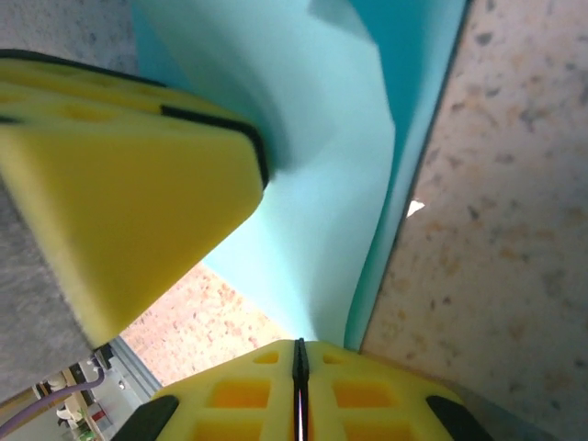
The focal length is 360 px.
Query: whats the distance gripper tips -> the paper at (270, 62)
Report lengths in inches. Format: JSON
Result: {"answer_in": 2.8}
